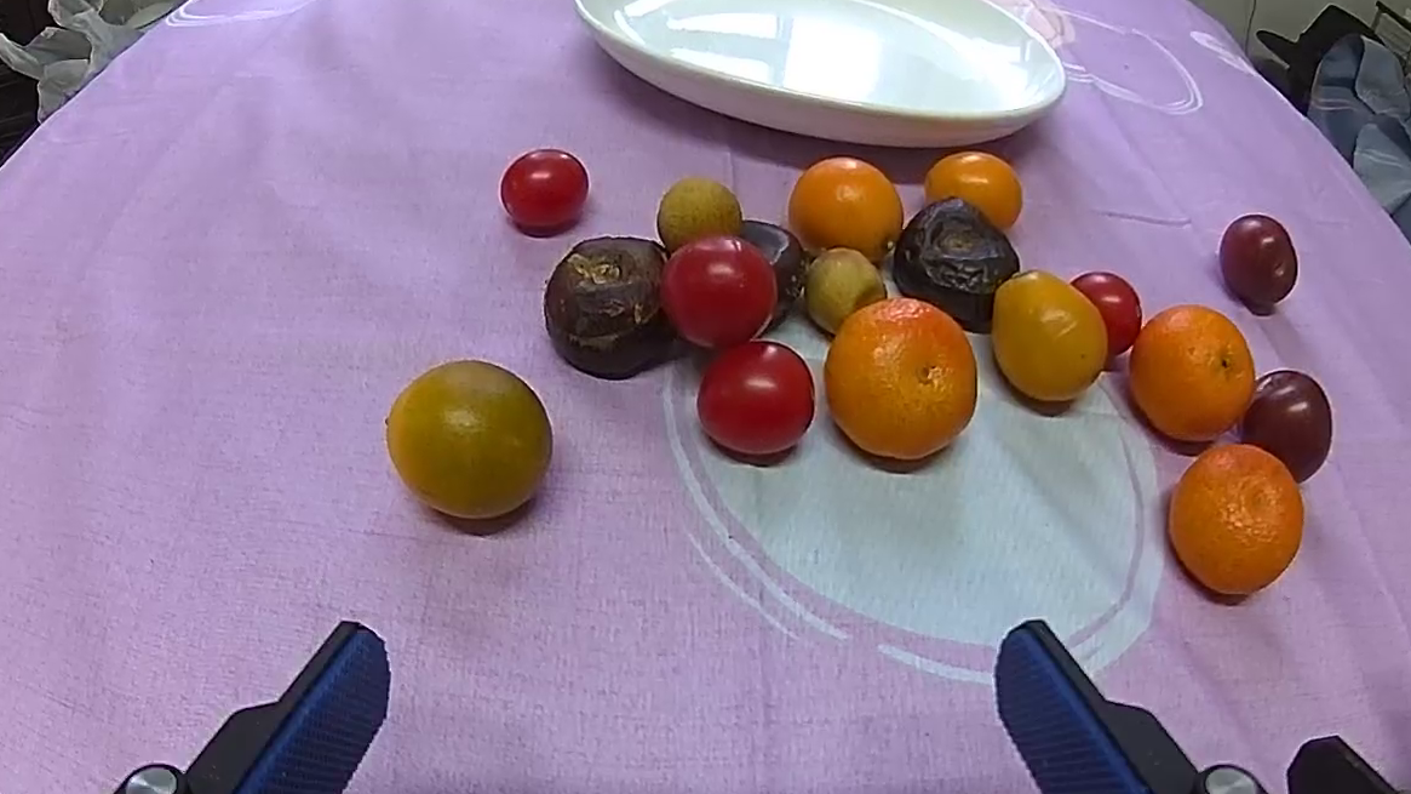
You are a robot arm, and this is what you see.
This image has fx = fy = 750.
(1) Give your best guess for how wide the lone yellow-green orange @ (468,438) is. I need it in metres. Roughly is fine.
Solution: 0.04 metres.
(2) From this vantage point, how far off is the empty white oval plate @ (822,44) in metres? Roughly is fine.
Solution: 0.36 metres.
(3) Checking: how far is the lone yellow-green orange @ (468,438) from my camera right now in metres? Roughly is fine.
Solution: 0.16 metres.
(4) How far is the purple tablecloth @ (95,303) from where the picture was taken in metres? Roughly is fine.
Solution: 0.22 metres.
